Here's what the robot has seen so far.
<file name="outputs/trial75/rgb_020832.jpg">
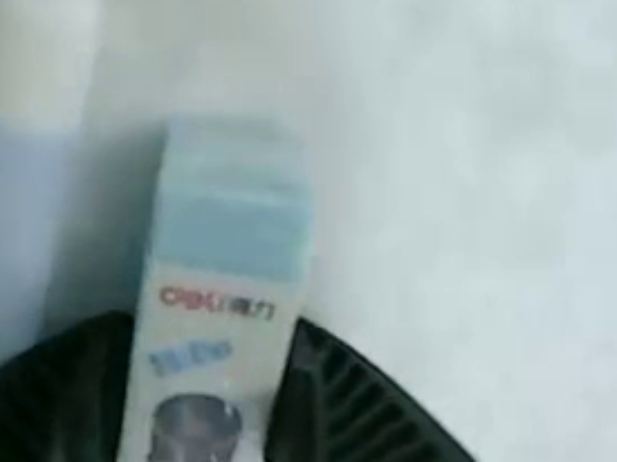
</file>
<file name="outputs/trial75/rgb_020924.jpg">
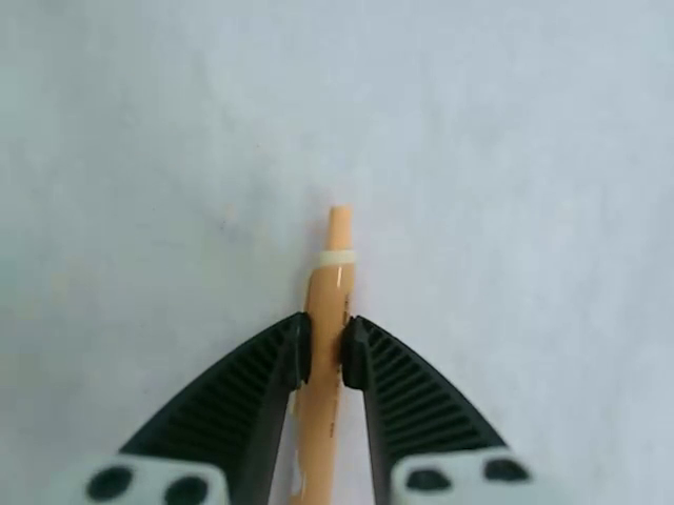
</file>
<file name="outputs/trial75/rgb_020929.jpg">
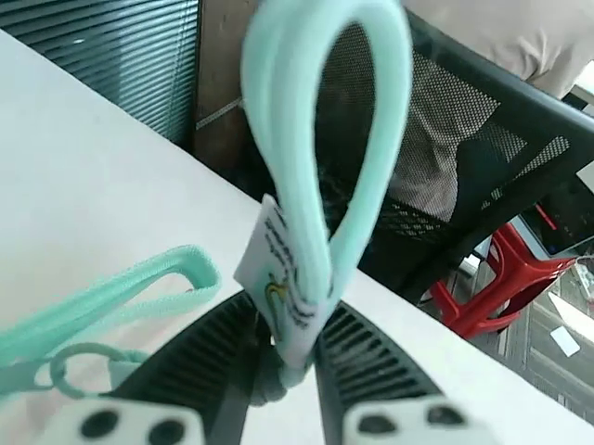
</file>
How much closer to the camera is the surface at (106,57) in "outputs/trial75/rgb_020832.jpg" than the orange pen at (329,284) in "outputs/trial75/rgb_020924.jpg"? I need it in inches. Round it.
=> 1 inch
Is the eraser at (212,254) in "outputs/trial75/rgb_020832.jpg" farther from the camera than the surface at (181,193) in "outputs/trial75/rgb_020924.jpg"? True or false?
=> false
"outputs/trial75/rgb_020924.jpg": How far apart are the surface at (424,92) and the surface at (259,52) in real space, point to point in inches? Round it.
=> 2 inches
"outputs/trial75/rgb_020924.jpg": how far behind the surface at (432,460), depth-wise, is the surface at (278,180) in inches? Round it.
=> 2 inches
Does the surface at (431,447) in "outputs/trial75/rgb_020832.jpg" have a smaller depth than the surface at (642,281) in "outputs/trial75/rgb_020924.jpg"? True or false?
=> true
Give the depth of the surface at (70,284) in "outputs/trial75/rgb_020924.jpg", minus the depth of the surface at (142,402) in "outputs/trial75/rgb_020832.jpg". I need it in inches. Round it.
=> 1 inch
